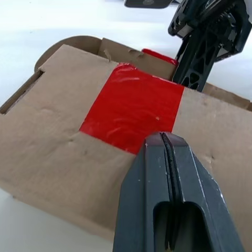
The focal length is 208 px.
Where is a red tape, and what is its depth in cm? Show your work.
Location: (131, 108)
Edges: (98, 94), (172, 126)
Span in pixels = sqrt((172 - 98)**2 + (126 - 94)**2) = 81 px
Real span ~ 4.5 cm
Distance from the camera = focal length * real span / span in pixels = 208 * 4.5 / 81 = 11.6 cm
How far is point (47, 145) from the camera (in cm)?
9.7
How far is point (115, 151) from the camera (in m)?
0.100
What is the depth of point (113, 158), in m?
0.098
